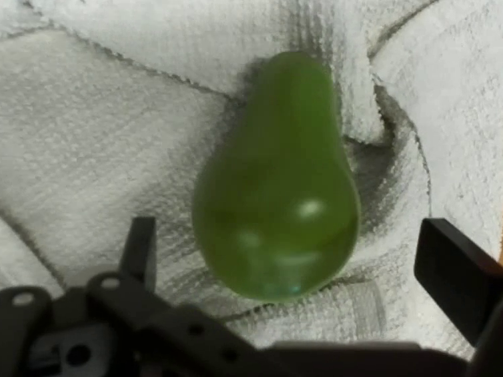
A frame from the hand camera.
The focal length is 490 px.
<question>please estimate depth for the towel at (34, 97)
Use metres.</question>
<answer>about 0.191 m</answer>
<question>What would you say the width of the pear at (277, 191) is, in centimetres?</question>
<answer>about 5.6 cm</answer>
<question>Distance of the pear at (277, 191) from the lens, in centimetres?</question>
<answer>about 15.6 cm</answer>
